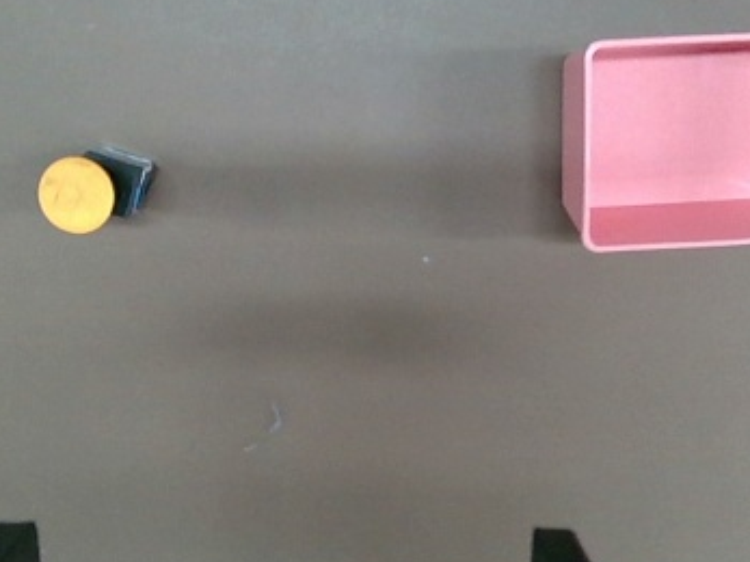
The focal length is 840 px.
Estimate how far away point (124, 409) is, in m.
0.534
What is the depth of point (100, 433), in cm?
53.8
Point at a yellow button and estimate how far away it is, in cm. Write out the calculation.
Position in the image: (76, 193)
Endpoints: (48, 167), (103, 222)
Apparent size = √((103 − 48)² + (222 − 167)²) = 78 px
True size ≈ 3.9 cm
Distance = focal length × true size / apparent size = 840 × 3.9 / 78 = 42.0 cm
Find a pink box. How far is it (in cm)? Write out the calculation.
Position in the image: (701, 139)
Endpoints: (712, 35), (722, 244)
Apparent size = √((722 − 712)² + (244 − 35)²) = 209 px
True size ≈ 12.0 cm
Distance = focal length × true size / apparent size = 840 × 12.0 / 209 = 48.2 cm
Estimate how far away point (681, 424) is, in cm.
54.3
